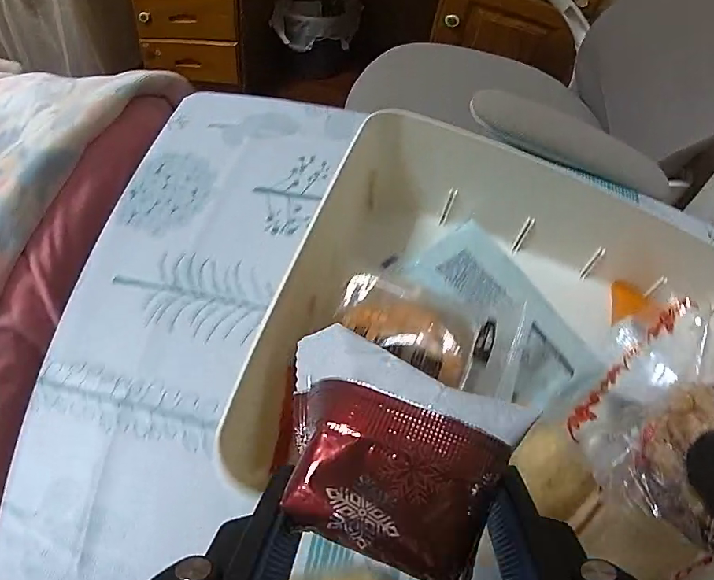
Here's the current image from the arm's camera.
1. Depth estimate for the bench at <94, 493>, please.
The estimated depth of the bench at <94, 493> from the camera is 25.0 centimeters.
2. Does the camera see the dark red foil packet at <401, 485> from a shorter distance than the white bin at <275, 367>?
Yes
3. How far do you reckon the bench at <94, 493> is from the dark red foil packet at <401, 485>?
The direct distance between the bench at <94, 493> and the dark red foil packet at <401, 485> works out to 24.6 centimeters.
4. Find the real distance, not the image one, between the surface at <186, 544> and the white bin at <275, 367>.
The distance of the surface at <186, 544> from the white bin at <275, 367> is about 12.3 centimeters.
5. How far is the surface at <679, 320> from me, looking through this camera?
The camera's distance to the surface at <679, 320> comes out to 12.9 centimeters.
